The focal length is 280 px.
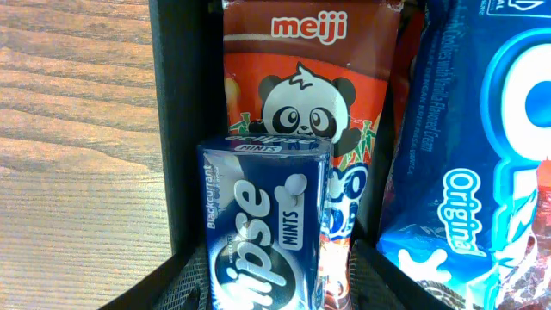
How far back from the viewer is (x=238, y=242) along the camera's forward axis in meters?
0.082

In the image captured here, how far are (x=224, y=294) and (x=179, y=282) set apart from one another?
0.019 metres

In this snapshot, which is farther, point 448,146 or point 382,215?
point 382,215

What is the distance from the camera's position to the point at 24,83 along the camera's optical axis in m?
0.153

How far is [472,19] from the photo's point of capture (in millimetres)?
74

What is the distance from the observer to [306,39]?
8.7 centimetres

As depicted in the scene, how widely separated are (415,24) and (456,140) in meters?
0.041

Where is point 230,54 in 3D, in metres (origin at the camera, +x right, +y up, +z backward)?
(-0.016, 0.034, -0.093)

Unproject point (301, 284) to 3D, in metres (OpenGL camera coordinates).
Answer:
(0.007, -0.038, -0.081)

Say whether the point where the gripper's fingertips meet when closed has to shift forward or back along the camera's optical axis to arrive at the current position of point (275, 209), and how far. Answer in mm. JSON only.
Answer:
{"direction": "back", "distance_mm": 18}

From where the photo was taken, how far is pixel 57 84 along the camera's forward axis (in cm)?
15.2

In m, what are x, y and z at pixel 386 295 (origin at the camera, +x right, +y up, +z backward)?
(0.026, -0.033, -0.065)

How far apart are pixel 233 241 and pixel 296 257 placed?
0.062 ft

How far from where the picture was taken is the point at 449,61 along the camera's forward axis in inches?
3.11

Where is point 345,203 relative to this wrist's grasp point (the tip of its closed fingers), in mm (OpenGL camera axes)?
(24, 17, -1)

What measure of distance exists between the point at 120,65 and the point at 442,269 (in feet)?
0.568

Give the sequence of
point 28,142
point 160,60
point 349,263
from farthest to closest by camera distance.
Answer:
point 28,142 → point 349,263 → point 160,60

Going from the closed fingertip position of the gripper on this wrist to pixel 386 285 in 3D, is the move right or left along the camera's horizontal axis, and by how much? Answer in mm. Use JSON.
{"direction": "right", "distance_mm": 26}

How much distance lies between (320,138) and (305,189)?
0.022m

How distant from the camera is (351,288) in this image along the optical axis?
95 mm

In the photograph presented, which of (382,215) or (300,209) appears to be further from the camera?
(382,215)

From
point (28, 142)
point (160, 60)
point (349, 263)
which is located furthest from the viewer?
point (28, 142)

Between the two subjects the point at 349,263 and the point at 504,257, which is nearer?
the point at 504,257

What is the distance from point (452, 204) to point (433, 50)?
0.154 ft

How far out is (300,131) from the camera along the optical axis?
0.093 m

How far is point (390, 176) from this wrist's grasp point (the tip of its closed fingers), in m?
0.051

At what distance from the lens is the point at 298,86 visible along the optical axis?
0.090 m
